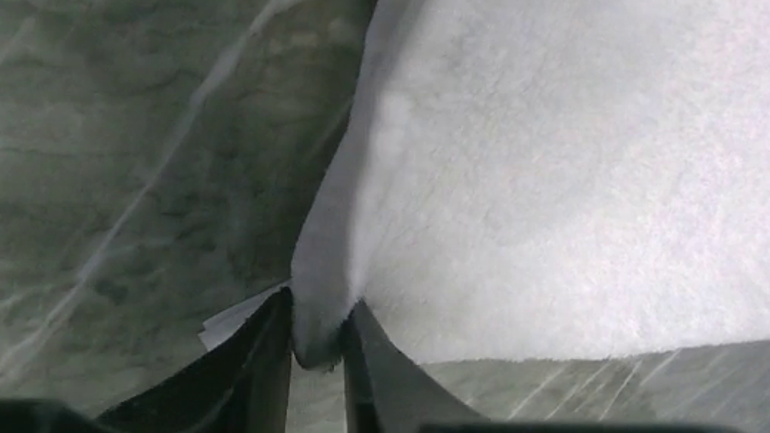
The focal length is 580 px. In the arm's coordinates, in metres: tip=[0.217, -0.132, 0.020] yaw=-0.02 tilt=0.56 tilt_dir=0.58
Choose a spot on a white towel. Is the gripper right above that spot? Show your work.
White towel: at (571, 175)
Where the gripper would land: (317, 307)
Error right in the image ~ 0.076 m
Error up in the image ~ 0.025 m
Image right, in the arm's axes = (cos(yaw), sin(yaw)) = (cos(-0.02), sin(-0.02)) = (1.000, -0.020)
Image up, in the arm's axes = (-sin(yaw), cos(yaw)) = (0.020, 1.000)
Move = error right * image right + error up * image up = 0.076 * (1.000, -0.020) + 0.025 * (0.020, 1.000) = (0.076, 0.023) m
Target = tip + move = (0.217, -0.132) + (0.076, 0.023) = (0.293, -0.109) m
Length of the move = sqrt(0.076**2 + 0.023**2) = 0.079 m
Lined up (within 0.02 m)? 0.079 >= 0.02, so no
